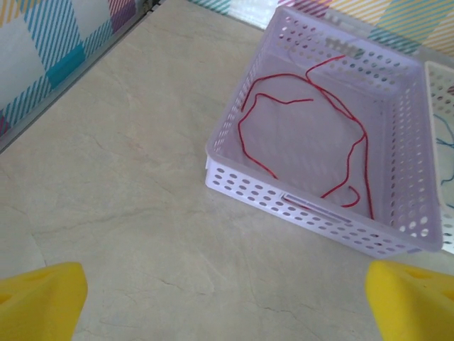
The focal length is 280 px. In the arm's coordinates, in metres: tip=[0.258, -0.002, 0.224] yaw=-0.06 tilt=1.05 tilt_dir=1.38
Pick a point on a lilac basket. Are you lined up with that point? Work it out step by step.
Lilac basket: pixel (301, 140)
Spot straight below the gripper: (175, 327)
Gap right in the image ≈ 0.164 m
Gap up in the image ≈ 0.245 m
Image right, in the arm's axes = (cos(yaw), sin(yaw)) = (cos(-0.06), sin(-0.06)) = (0.998, -0.060)
Image up, in the arm's axes = (-sin(yaw), cos(yaw)) = (0.060, 0.998)
Move = gap right · image right + gap up · image up = 0.164 · (0.998, -0.060) + 0.245 · (0.060, 0.998) = (0.178, 0.235) m
Target = tip + move = (0.258, -0.002) + (0.178, 0.235) = (0.436, 0.233) m
Distance to move = √(0.178² + 0.235²) = 0.295 m
Lined up (within 0.02 m)? 0.295 ≥ 0.02, so no
